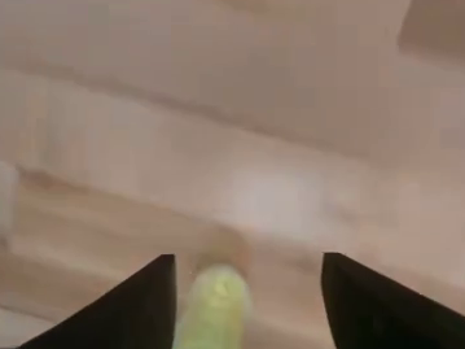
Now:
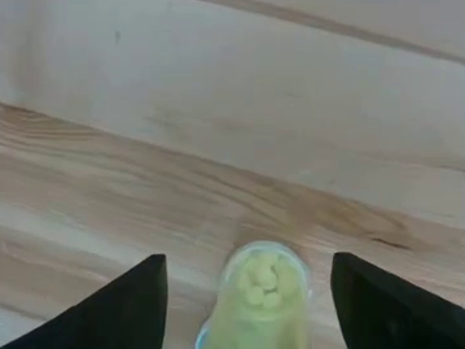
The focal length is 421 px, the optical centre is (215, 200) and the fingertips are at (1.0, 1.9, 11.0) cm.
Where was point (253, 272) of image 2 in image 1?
[212, 286]
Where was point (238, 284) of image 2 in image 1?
[201, 296]
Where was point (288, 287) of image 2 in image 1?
[234, 295]
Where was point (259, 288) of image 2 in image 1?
[216, 296]
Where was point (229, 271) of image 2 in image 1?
[195, 285]
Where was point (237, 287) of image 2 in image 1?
[200, 298]
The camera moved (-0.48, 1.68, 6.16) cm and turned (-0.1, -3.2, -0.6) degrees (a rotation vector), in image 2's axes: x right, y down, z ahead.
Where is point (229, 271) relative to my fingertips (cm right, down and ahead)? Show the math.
Same point in image 1: (195, 285)
Lens distortion: small
With the camera's turn undone = (195, 285) rotated by (0.1, 3.2, 0.6) degrees = (218, 284)
Shift in y = 284 - 271 = 13 px
Pixels from centre = 284 - 200 = 84 px
Depth = (focal length · move down - pixels from centre · move ahead) / shift = (421 · 1.68 - 84 · 6.16) / 13 = (707.28 - 517.44) / 13 = 189.84 / 13 = 14.6 cm
Right of the camera = (x - centre x) · depth / focal length = (229 - 215) · 14.6 / 421 = 0.5 cm
Down from the camera = (y - centre y) · depth / focal length = (271 - 200) · 14.6 / 421 = 2.5 cm
Offset = (right, down, depth) - fingertips = (0.5, 2.5, 14.6) - (1.0, 1.9, 11.0) = (-0.5, 0.6, 3.6) cm
If I closed now, would that point be between the fingertips? no
